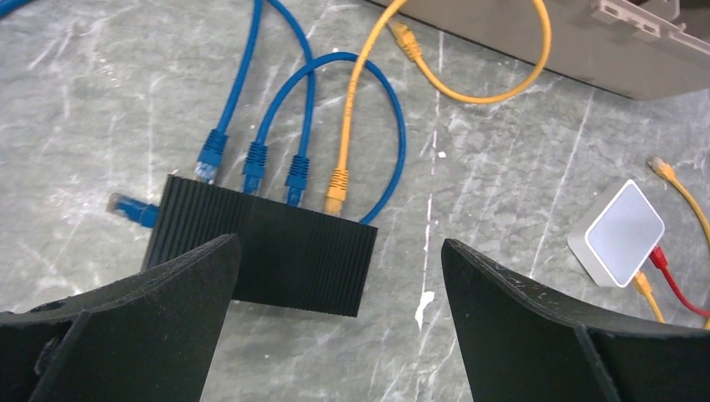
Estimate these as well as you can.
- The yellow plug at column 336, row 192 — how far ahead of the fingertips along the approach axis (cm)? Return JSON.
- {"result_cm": 8.6}
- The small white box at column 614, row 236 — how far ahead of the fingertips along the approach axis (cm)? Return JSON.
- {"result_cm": 12.4}
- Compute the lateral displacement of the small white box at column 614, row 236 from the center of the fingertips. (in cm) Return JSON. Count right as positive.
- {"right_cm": 26.8}
